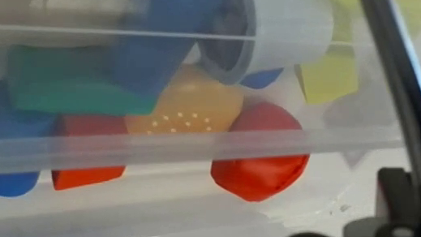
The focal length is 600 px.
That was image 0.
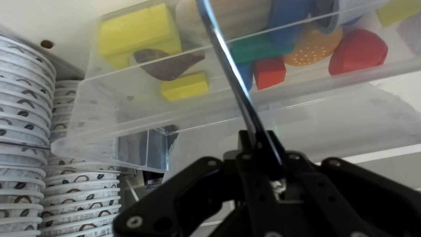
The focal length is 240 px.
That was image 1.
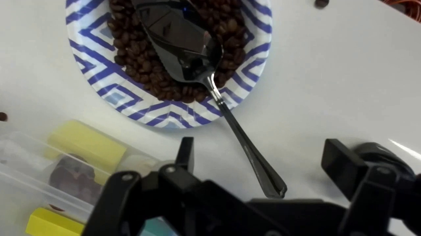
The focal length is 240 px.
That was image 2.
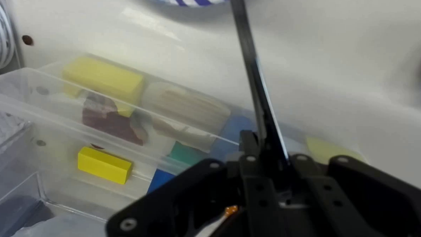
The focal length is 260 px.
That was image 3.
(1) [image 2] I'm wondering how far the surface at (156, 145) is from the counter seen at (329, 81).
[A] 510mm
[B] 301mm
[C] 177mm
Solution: C
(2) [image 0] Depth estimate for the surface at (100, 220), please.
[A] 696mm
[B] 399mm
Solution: B
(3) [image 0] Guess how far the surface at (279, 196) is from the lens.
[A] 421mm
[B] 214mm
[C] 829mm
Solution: A
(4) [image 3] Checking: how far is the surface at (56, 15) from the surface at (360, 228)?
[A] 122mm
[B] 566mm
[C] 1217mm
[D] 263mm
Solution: D
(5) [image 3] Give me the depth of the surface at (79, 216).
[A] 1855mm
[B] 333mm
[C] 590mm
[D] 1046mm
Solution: B
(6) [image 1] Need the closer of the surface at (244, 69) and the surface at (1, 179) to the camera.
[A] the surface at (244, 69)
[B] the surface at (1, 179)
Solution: B
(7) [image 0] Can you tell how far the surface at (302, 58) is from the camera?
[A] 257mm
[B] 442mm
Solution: A
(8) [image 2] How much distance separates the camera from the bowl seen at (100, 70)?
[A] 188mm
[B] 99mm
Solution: A
